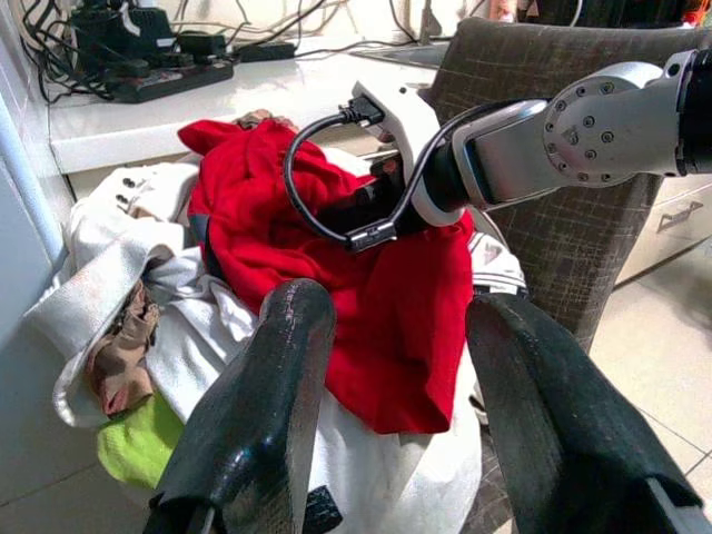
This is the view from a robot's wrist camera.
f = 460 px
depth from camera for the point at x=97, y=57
0.752m

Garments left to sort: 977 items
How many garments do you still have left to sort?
977 items

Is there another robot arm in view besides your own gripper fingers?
Yes, a white and grey robot arm reaches in from the right.

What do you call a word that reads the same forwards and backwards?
A word that reads the same in both directions is called a palindrome.

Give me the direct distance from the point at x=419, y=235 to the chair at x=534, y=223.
0.294m

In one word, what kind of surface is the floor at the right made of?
Tile

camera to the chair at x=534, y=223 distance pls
0.553m

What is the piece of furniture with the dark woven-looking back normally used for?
Sitting on

